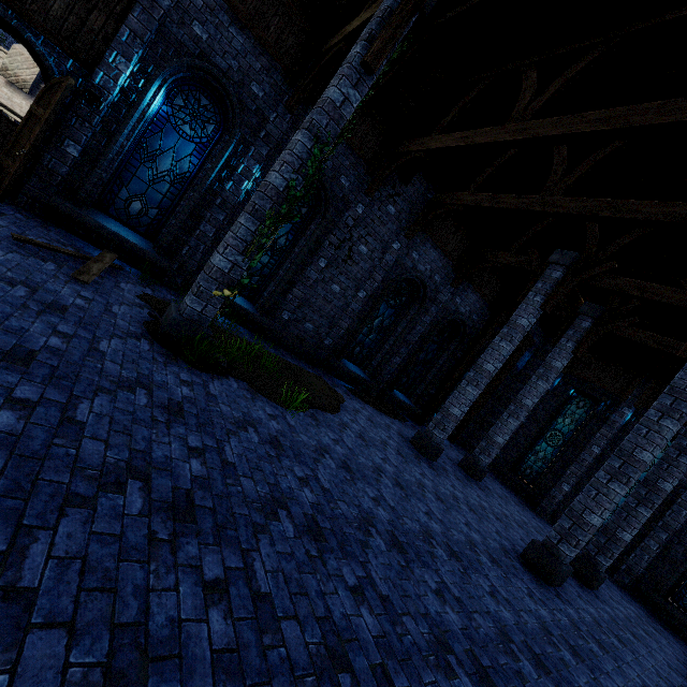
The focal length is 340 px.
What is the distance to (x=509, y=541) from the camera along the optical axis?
26.4ft

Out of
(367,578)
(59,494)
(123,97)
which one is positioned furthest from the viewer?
(123,97)

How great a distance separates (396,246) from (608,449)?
1185 centimetres

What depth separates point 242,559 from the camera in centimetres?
277

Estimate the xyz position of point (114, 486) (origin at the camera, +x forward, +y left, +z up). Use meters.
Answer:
(2.62, 1.74, -1.09)

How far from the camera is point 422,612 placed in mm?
3641

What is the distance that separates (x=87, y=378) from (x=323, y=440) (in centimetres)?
378

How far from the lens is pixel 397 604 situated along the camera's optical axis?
3.49m

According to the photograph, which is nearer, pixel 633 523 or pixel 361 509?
pixel 361 509

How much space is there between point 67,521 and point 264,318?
807 centimetres

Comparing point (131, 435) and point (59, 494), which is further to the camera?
point (131, 435)

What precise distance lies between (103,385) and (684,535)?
16.9 metres

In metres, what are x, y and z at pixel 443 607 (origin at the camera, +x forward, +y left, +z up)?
(3.98, -1.16, -3.05)

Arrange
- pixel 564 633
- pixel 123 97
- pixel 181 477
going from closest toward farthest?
pixel 181 477 < pixel 564 633 < pixel 123 97

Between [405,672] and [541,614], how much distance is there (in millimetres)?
4179

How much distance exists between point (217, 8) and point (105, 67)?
8.59 ft

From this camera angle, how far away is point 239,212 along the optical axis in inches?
350

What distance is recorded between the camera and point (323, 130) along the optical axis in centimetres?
546

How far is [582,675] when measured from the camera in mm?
4613

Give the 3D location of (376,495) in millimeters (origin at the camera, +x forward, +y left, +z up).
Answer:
(5555, -529, -2456)

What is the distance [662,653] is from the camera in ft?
26.0

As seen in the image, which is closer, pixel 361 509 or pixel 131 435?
pixel 131 435

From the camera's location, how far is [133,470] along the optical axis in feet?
9.41
